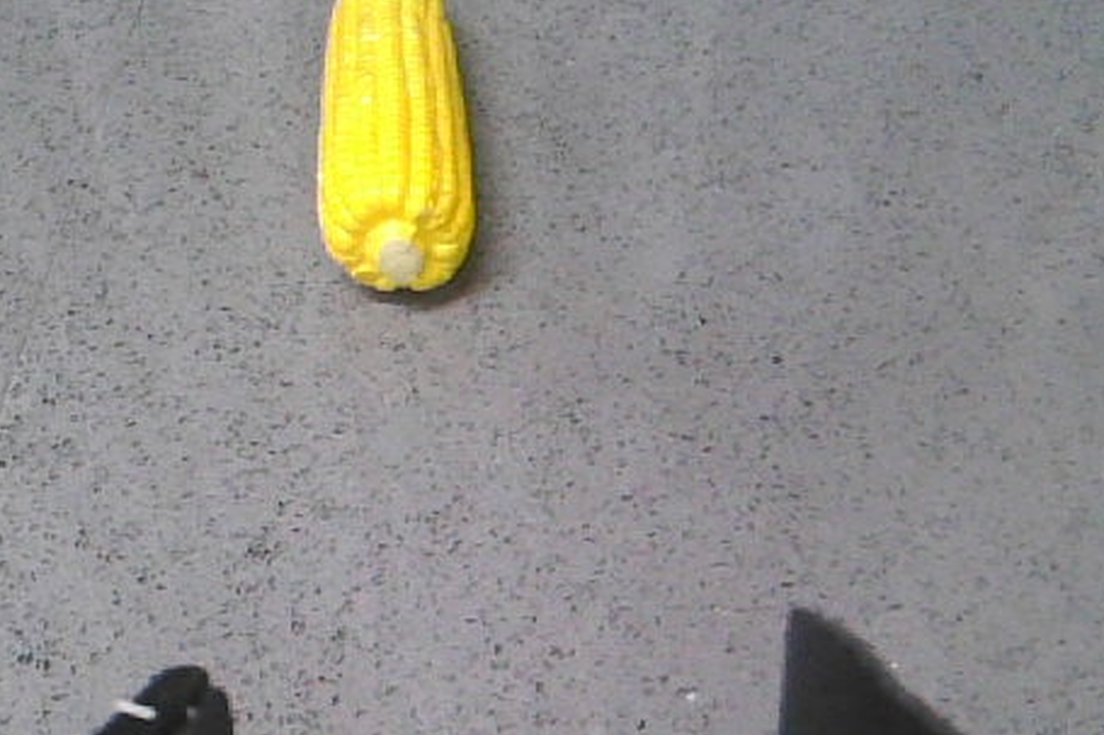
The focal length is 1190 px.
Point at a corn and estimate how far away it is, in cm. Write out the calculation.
Location: (396, 202)
Edges: (321, 115), (464, 115)
Size in pixels = 464 - 321 = 143 px
Physical size: about 4.7 cm
Depth = focal length * physical size / size in pixels = 1190 * 4.7 / 143 = 39.1 cm
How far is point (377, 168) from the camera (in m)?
0.364
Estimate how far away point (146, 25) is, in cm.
48.8
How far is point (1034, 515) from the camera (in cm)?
33.9
